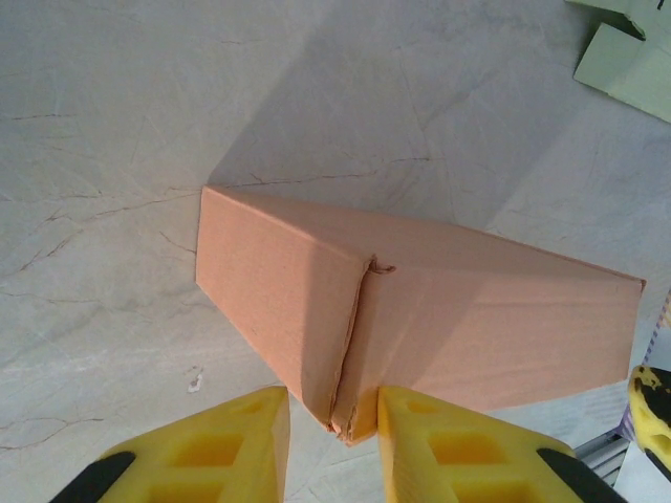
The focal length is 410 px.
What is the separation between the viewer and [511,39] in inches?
9.12

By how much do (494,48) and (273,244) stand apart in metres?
0.192

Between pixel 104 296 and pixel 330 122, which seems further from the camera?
pixel 330 122

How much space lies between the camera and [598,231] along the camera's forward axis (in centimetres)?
35.9

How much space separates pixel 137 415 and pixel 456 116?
0.700ft

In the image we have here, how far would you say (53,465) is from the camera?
0.512ft

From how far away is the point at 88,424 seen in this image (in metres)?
0.160

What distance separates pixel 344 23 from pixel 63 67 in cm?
10.8

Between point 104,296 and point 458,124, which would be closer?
point 104,296

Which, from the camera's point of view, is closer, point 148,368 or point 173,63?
point 173,63

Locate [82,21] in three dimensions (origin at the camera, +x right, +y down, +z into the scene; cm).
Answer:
(-7.6, -7.1, 12.5)

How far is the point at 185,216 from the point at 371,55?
0.109 metres

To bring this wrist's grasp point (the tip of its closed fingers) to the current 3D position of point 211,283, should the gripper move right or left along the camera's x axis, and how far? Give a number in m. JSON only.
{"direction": "left", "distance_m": 0.044}

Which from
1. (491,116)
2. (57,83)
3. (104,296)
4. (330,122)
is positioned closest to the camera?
(57,83)

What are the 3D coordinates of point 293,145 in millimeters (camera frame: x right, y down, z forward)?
(-16, -46, 176)

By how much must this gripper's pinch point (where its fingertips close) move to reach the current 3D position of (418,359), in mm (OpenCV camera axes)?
(20, -10, 2)

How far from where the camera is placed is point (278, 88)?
6.51 inches

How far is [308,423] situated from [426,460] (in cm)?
17.9

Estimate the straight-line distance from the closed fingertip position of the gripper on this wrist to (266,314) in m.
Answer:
0.033

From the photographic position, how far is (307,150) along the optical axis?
0.180 metres

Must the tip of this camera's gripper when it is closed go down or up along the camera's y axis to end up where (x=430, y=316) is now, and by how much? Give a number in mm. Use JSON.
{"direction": "up", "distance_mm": 21}

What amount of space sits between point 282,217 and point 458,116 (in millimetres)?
154

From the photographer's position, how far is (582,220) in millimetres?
337

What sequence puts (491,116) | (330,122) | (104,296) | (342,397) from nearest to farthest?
(342,397) → (104,296) → (330,122) → (491,116)

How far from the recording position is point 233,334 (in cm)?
18.4

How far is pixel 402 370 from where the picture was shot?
92mm

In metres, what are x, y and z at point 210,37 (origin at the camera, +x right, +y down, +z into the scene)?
(-0.043, -0.077, 0.146)
